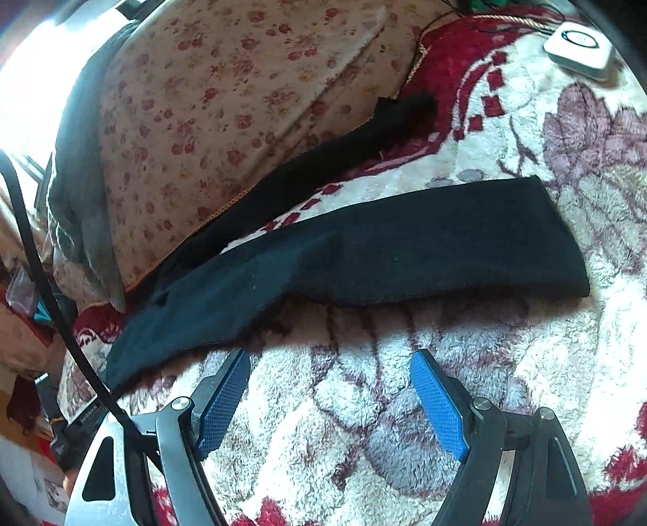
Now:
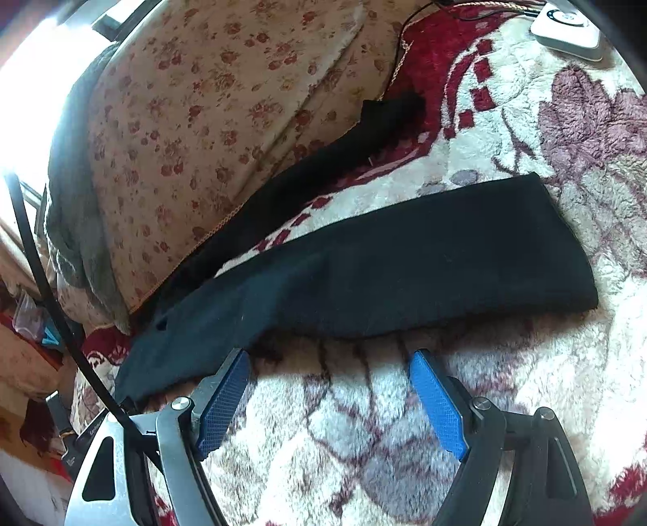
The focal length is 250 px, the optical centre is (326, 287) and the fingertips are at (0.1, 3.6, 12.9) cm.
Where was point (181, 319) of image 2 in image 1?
[183, 294]
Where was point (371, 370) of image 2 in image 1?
[378, 341]
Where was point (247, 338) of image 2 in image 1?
[255, 310]
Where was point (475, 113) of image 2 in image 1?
[484, 118]
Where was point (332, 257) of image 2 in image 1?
[347, 235]
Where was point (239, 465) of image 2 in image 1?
[238, 439]
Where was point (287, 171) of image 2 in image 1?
[299, 158]
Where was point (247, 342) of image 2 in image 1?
[255, 314]
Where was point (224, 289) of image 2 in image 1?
[230, 265]
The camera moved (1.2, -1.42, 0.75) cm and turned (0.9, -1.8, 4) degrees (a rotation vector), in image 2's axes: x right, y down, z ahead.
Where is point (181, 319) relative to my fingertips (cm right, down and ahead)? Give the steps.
Same point in image 1: (183, 294)
Lens distortion: too large to triangulate
Depth ~ 25.4 cm
Right of the camera ~ -16.8 cm
Down from the camera ~ 3.7 cm
From the fingertips = (right, down, depth) - fingertips = (-16.8, 3.7, 25.4) - (0.1, 3.6, 12.9) = (-16.9, 0.1, 12.5) cm
Would closing now pinch that exact spot? no
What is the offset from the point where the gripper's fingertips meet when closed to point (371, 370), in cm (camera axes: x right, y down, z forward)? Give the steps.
Same point in image 1: (378, 341)
Lens distortion: small
Corrected for the turn = (378, 341) rotated by (-0.9, 1.8, -4) degrees = (390, 341)
Disparity in y = 341 - 370 = -29 px
Pixels from centre = 341 - 287 = 54 px
Depth = (focal length * move down - pixels from centre * move ahead) / disparity = (250 * (-1.42) - 54 * 0.75) / (-29) = (-355 - 40.5) / (-29) = -395.5 / (-29) = 13.6 cm
Right of the camera ~ 2.6 cm
Down from the camera ~ 4.8 cm
From the fingertips = (right, down, depth) - fingertips = (2.6, 4.8, 13.6) - (0.1, 3.6, 12.9) = (2.5, 1.2, 0.7) cm
Would closing now pinch that exact spot? maybe
